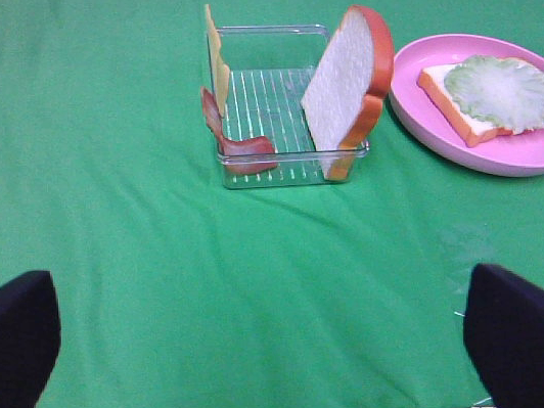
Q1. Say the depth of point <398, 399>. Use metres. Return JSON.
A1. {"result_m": 0.364}

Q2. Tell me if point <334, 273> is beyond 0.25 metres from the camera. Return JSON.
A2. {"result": true}

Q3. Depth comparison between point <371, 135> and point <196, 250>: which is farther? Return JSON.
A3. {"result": "point <371, 135>"}

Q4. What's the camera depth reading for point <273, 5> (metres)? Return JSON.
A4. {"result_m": 0.650}

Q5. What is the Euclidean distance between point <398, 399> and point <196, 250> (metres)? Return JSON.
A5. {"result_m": 0.187}

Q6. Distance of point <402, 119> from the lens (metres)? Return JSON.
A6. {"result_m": 0.521}

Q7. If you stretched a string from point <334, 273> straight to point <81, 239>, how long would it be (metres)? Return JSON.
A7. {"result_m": 0.210}

